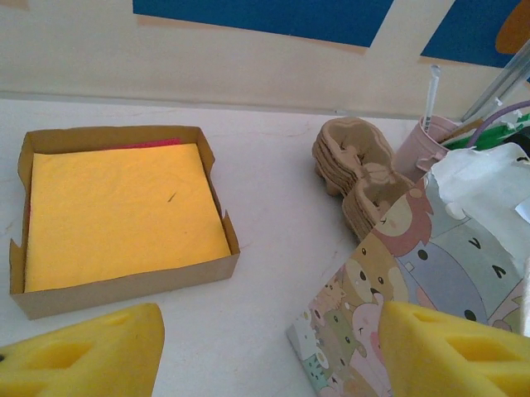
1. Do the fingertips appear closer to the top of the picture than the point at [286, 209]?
no
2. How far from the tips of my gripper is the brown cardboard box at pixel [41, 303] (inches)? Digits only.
11.4
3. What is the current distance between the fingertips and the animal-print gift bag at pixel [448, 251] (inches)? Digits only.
4.5
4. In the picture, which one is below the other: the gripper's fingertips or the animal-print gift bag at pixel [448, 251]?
the gripper's fingertips
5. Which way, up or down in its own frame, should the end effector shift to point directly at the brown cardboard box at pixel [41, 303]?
down
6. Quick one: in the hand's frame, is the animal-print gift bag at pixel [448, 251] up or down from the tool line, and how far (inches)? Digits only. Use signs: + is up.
-0.9
